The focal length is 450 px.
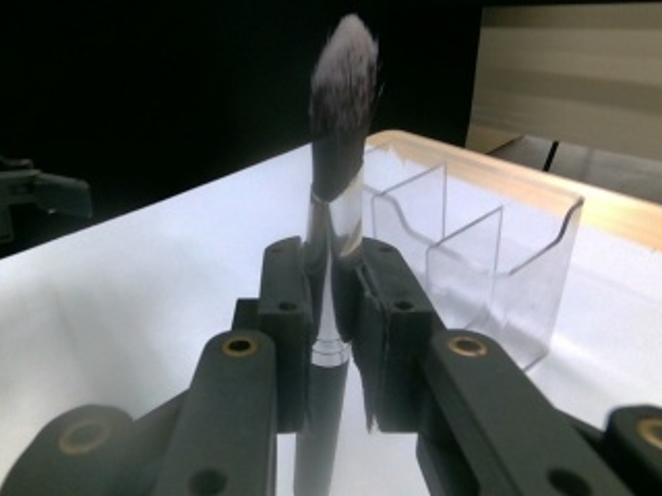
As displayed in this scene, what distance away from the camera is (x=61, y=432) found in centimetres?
5.1

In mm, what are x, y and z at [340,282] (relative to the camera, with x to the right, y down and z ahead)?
(2, 7, 90)

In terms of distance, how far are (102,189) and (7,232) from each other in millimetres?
485

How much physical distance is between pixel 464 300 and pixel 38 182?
0.907 ft

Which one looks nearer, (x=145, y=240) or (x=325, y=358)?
(x=325, y=358)

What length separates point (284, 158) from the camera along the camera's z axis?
0.57 meters

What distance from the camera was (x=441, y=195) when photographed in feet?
0.96

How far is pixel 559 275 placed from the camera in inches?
9.19

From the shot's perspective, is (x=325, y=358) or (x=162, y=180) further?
(x=162, y=180)

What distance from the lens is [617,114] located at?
1352 mm

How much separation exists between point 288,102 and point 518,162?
1363 mm

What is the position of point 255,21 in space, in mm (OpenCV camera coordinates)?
(-137, -409, 799)

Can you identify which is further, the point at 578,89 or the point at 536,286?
the point at 578,89

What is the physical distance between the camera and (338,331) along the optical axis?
94 millimetres

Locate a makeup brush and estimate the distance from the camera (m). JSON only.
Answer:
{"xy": [334, 125], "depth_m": 0.077}

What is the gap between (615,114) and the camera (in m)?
1.35

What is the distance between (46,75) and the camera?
0.62 m

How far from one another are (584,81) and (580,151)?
0.66 m
